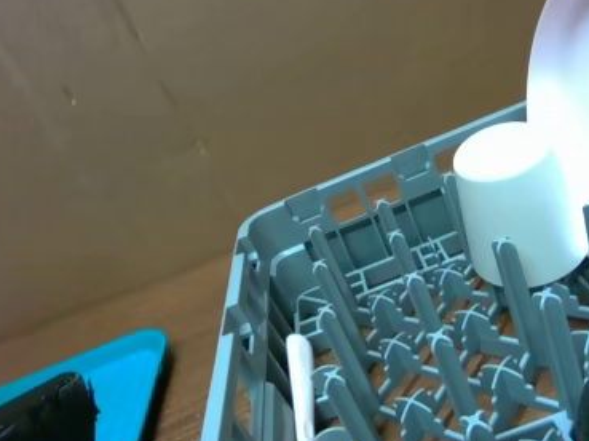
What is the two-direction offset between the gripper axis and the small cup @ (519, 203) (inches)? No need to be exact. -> Move the gripper 4in right and 2in down.
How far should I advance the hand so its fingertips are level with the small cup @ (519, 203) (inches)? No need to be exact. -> Still 8in.
